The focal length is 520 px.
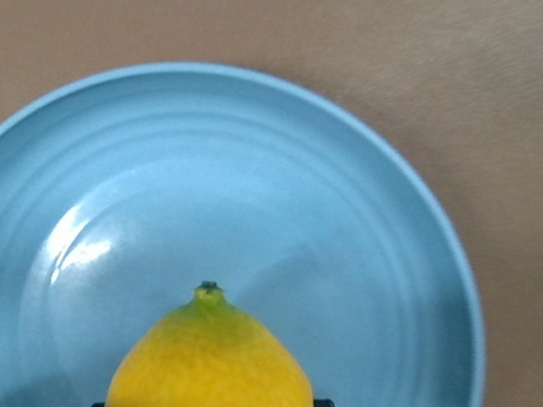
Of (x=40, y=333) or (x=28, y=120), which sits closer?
(x=28, y=120)

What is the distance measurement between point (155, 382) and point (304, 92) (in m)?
0.09

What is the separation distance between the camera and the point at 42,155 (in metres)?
0.17

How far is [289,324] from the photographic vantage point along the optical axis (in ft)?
0.61

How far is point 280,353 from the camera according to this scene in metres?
0.13

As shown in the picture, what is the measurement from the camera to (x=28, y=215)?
0.18 m

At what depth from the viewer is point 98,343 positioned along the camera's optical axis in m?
0.19

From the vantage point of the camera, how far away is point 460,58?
185 mm

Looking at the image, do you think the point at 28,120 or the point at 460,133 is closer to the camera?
the point at 28,120

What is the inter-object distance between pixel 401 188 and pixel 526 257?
2.38 inches

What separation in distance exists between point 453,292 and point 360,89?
76 mm

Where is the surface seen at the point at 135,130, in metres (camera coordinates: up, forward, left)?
(0.025, 0.176, 0.046)

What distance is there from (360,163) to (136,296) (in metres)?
0.09

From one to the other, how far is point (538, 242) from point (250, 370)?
12.4 centimetres

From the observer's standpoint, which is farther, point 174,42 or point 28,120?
point 174,42

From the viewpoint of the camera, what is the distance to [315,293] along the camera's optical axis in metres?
0.18

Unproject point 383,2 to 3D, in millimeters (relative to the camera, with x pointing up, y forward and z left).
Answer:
(69, 184, -38)

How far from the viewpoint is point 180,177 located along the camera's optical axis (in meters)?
0.18

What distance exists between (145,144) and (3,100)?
0.203 ft

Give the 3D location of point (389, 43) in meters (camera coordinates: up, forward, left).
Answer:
(0.055, 0.185, -0.041)

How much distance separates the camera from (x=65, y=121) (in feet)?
0.56
